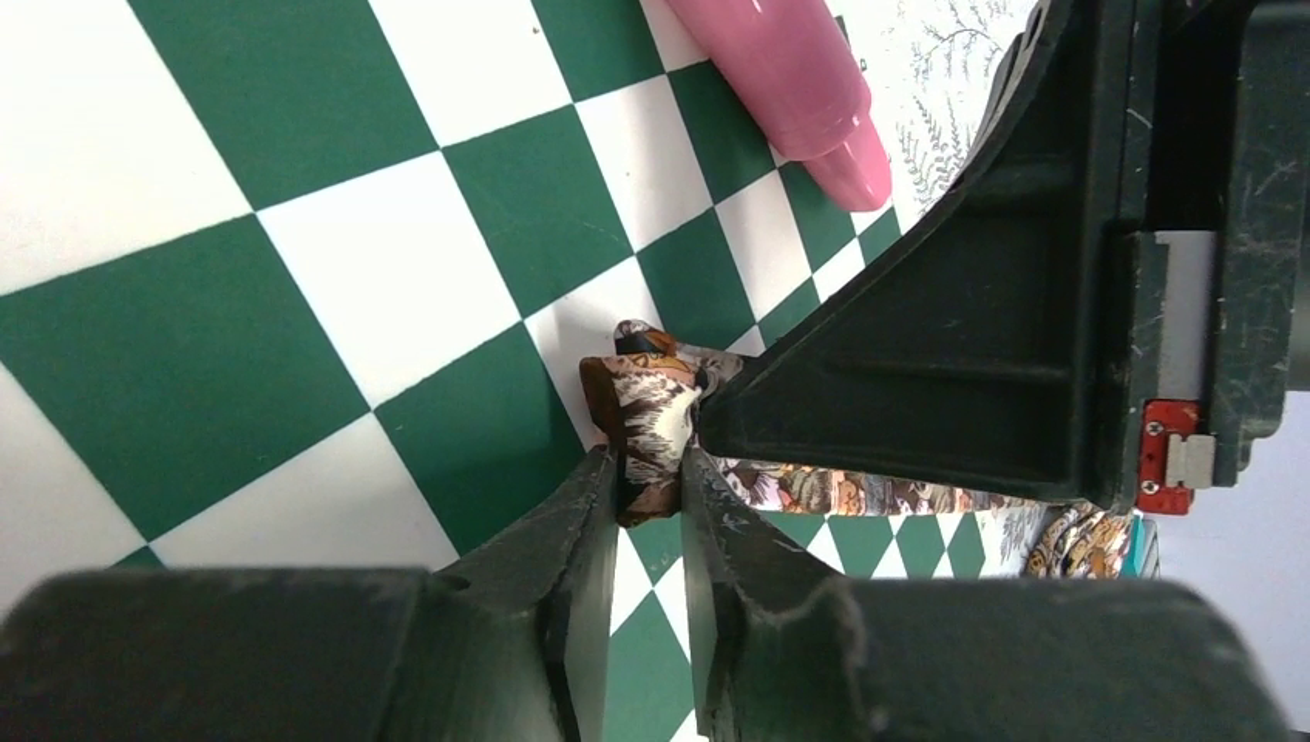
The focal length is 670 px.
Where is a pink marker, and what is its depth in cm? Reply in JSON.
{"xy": [771, 39], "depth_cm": 17.1}
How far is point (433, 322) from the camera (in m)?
0.126
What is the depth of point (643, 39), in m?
0.170
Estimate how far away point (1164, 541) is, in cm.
68.8
